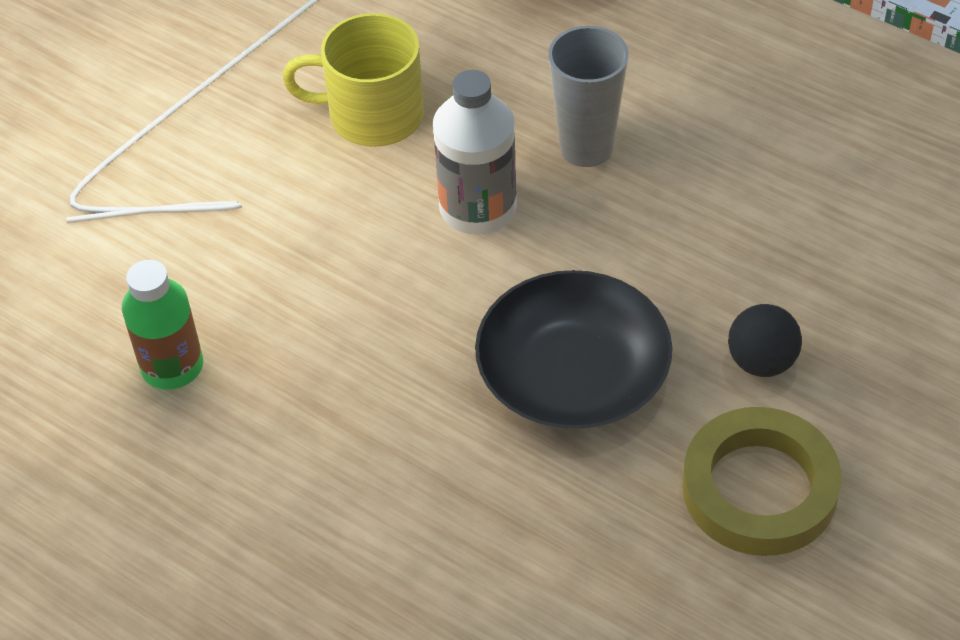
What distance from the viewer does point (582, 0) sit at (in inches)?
66.22

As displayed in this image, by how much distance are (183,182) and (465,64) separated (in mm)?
278

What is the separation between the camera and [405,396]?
1.415 m

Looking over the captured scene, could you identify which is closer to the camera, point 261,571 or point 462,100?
point 261,571

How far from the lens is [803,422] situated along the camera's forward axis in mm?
1359

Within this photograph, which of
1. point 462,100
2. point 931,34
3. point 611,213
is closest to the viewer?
point 462,100

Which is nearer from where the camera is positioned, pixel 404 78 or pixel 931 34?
pixel 404 78

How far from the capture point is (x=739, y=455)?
1372 mm

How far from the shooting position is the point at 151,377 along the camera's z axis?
1.418 m

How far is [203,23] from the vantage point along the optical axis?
5.510 feet

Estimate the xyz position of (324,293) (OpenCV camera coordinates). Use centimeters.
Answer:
(-12.7, -2.2, 148.0)

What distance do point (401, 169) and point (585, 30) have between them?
200 millimetres

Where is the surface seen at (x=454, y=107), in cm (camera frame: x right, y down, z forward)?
(-2.0, -16.8, 143.0)

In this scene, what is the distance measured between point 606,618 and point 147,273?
42.5 centimetres

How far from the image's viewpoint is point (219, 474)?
1376 mm

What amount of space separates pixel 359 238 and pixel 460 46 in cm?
24.1

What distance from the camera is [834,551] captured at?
1318 millimetres
